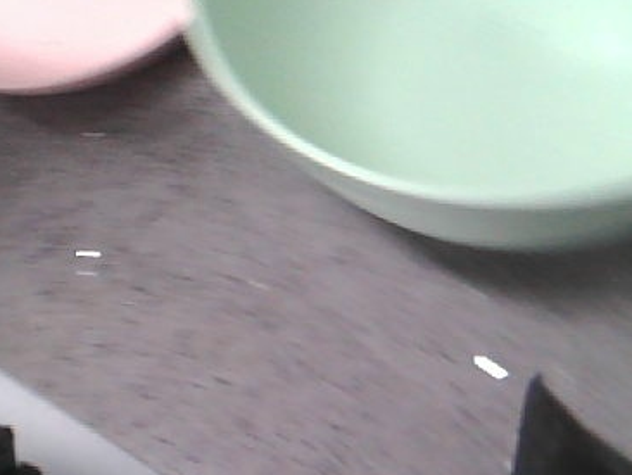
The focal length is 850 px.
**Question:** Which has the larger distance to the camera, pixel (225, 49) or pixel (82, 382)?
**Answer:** pixel (82, 382)

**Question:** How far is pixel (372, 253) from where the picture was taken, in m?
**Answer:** 0.316 m

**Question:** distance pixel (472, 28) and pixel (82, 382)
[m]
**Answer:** 0.202 m

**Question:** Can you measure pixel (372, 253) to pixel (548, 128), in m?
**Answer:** 0.077 m

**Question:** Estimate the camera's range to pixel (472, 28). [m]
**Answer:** 0.337 m

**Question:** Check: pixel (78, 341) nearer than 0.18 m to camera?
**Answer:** nope

